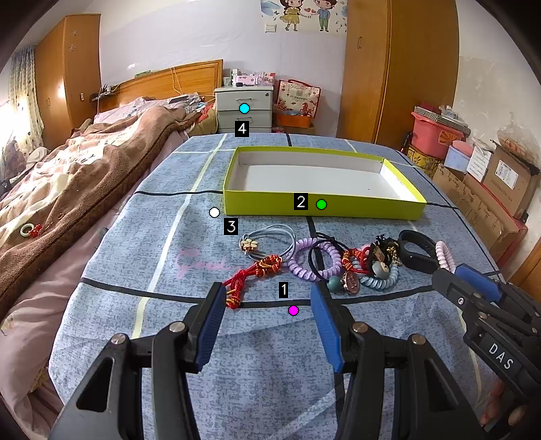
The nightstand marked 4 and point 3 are 127.2 cm apart.
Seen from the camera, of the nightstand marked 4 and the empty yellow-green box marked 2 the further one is the nightstand.
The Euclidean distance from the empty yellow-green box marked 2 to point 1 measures 12.7 cm.
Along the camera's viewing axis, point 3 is 24.3 cm out.
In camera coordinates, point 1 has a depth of 15.2 cm.
